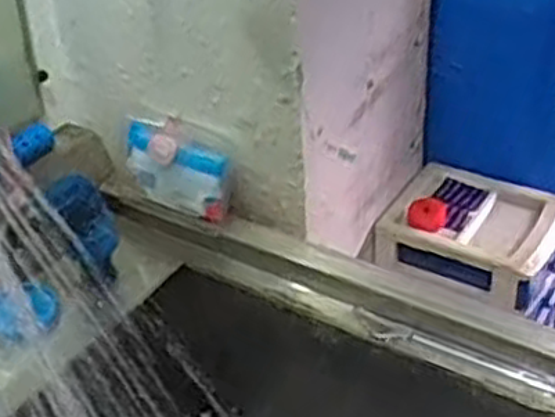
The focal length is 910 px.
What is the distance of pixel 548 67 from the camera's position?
947mm

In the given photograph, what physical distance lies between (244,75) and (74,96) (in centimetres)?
19.4

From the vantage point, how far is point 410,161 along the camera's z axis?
3.151ft

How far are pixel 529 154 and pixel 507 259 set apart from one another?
18.6 centimetres

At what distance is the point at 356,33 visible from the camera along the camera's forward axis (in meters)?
0.767

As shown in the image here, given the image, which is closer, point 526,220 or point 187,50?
point 187,50

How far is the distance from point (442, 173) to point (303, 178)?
0.274 metres

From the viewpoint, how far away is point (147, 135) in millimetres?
786

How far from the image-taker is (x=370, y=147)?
2.871 feet

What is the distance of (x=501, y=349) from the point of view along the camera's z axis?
661 millimetres

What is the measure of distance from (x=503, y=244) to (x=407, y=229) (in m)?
0.093

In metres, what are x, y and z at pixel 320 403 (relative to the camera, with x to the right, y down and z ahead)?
(0.040, 0.184, 0.863)

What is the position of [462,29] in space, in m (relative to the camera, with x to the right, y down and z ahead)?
(0.185, -0.178, 0.904)

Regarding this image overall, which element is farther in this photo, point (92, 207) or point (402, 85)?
point (402, 85)

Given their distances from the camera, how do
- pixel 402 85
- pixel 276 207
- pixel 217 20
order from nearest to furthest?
pixel 217 20
pixel 276 207
pixel 402 85

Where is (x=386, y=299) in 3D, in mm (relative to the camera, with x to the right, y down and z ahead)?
(84, 70, 702)

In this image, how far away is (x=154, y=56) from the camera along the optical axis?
0.771m

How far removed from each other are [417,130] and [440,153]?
0.053m

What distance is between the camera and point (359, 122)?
0.839m

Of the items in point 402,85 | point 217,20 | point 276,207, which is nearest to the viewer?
point 217,20

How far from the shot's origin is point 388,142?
903 millimetres

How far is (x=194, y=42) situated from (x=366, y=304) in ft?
0.826

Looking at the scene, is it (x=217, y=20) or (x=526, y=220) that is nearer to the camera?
(x=217, y=20)
